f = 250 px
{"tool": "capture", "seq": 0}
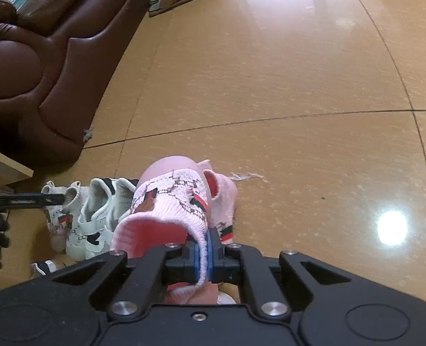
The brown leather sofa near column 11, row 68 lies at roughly 0.33m from the camera.
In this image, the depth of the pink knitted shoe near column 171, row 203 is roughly 0.13m.
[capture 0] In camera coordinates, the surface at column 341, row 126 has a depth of 0.29m.
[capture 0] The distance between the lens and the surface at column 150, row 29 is 0.62m.
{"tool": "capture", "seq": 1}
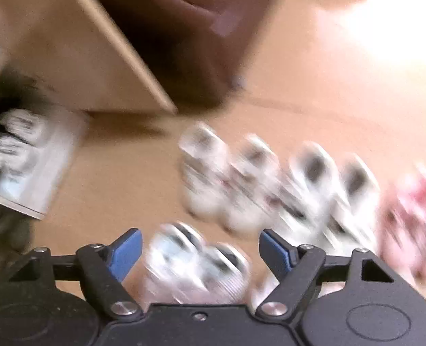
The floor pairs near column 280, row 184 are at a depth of 0.30m.
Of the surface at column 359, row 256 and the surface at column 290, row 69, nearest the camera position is the surface at column 359, row 256.
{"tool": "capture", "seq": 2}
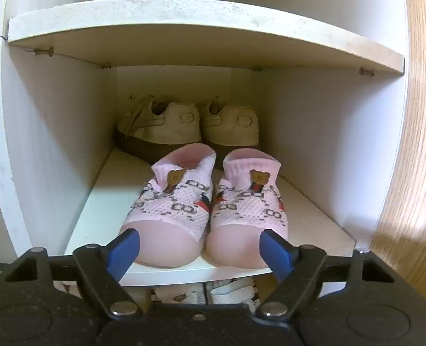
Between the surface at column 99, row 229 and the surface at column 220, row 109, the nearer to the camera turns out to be the surface at column 99, row 229.
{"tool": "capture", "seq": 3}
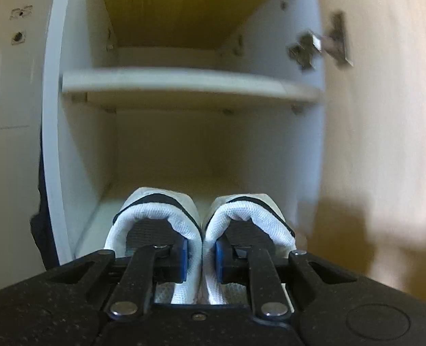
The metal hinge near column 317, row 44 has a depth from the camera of 0.23m.
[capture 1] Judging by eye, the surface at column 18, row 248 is 0.48m from the camera.
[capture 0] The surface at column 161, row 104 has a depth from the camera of 0.45m.
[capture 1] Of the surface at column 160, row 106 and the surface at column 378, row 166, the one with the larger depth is the surface at column 160, row 106.
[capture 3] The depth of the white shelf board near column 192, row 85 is 0.24m.
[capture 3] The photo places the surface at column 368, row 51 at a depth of 0.17m.
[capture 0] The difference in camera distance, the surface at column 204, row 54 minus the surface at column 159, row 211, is 0.34m.
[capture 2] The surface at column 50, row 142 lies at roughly 0.17m from the camera.
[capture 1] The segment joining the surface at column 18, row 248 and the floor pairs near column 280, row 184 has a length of 0.62m.
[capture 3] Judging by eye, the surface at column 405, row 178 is 0.15m from the camera.
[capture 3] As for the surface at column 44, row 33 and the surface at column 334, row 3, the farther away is the surface at column 44, row 33.
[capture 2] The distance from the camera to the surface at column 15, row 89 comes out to 0.11m.
